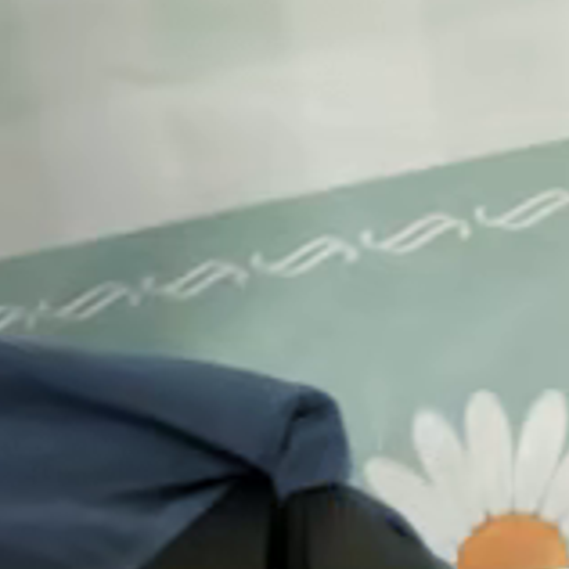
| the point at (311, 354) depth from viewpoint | 10.9in |
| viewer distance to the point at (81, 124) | 10.5in |
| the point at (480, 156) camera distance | 10.4in |
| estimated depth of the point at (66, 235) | 10.7in |
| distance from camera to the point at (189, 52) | 10.3in |
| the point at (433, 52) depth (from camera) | 10.2in |
